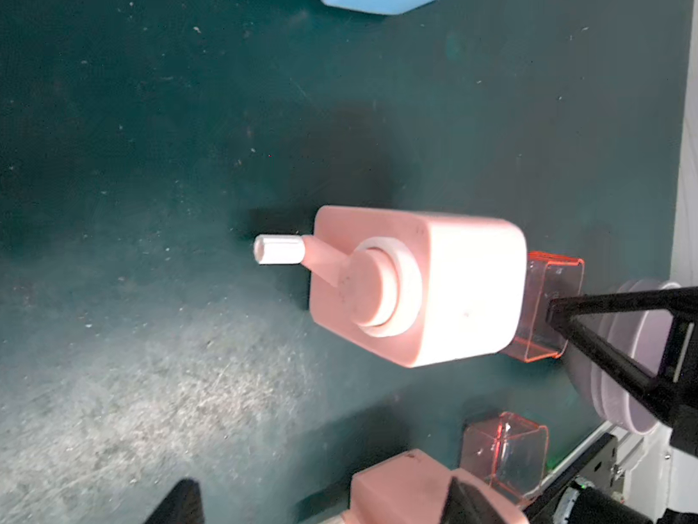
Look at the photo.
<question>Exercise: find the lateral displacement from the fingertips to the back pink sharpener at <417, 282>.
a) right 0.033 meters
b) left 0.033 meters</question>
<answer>a</answer>
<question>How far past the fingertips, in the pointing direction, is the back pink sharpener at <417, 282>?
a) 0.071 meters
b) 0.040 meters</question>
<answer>a</answer>
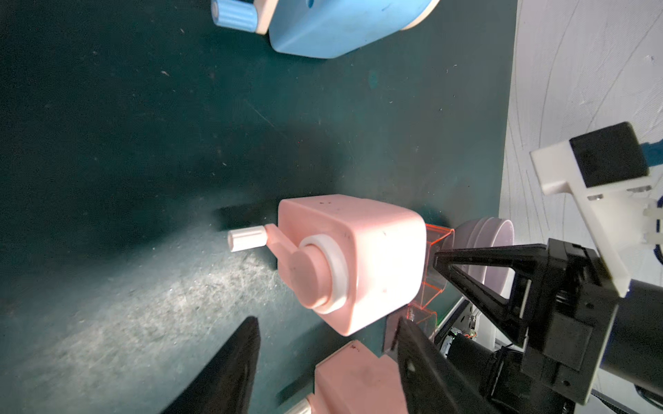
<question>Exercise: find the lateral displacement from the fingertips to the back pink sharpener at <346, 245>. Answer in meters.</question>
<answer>right 0.008 meters</answer>
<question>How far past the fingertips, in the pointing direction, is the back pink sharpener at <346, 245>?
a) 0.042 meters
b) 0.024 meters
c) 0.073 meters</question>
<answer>b</answer>
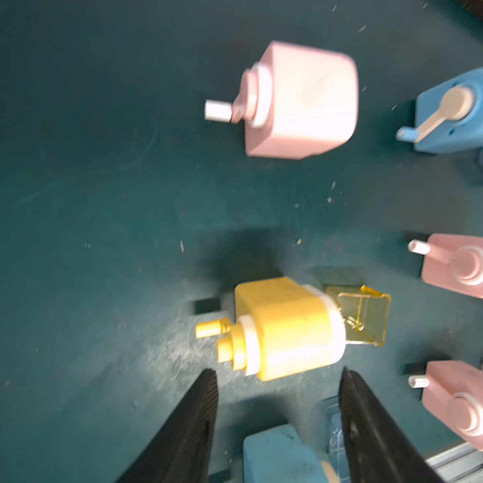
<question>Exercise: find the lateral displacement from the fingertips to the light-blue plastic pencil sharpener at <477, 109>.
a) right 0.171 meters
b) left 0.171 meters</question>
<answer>a</answer>
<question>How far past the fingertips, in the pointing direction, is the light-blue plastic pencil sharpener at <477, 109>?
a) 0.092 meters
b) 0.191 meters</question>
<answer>b</answer>
